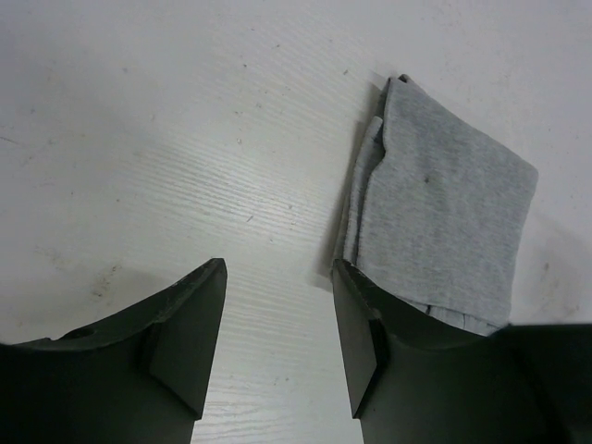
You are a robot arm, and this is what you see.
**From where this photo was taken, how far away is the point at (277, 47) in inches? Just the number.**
8.8

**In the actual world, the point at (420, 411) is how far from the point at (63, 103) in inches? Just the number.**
7.3

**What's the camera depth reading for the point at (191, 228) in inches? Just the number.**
7.6

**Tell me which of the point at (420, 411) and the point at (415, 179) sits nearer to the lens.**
point at (420, 411)

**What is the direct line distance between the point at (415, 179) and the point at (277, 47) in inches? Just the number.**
5.4

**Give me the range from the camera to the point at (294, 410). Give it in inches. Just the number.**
8.9

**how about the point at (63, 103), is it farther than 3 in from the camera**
yes

